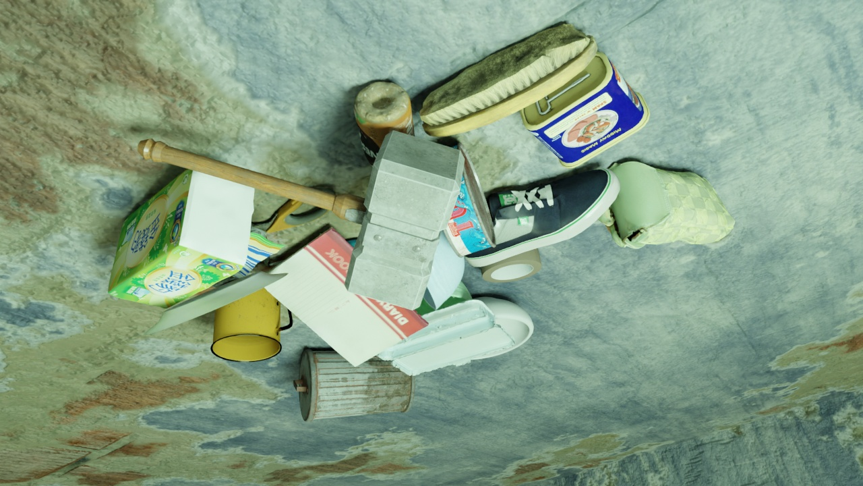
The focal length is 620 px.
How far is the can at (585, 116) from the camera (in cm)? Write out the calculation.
Opposite edges: (545, 146), (627, 83)
Physical size parallel to the image plane ≈ 11.6 cm
Apparent size = sqrt((627 - 545)^2 + (146 - 83)^2) = 103 px
Distance = focal length * physical size / apparent size = 620 * 11.6 / 103 = 69.8 cm
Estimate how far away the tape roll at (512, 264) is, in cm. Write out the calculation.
Opposite edges: (483, 278), (540, 260)
Physical size parallel to the image plane ≈ 9.4 cm
Apparent size = sqrt((540 - 483)^2 + (278 - 260)^2) = 60 px
Distance = focal length * physical size / apparent size = 620 * 9.4 / 60 = 97.1 cm
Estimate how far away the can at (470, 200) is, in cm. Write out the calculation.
Opposite edges: (453, 146), (486, 249)
Physical size parallel to the image plane ≈ 12.8 cm
Apparent size = sqrt((486 - 453)^2 + (249 - 146)^2) = 108 px
Distance = focal length * physical size / apparent size = 620 * 12.8 / 108 = 73.5 cm
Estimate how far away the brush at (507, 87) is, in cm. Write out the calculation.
Opposite edges: (423, 127), (591, 37)
Physical size parallel to the image plane ≈ 19.7 cm
Apparent size = sqrt((591 - 423)^2 + (127 - 37)^2) = 191 px
Distance = focal length * physical size / apparent size = 620 * 19.7 / 191 = 63.9 cm
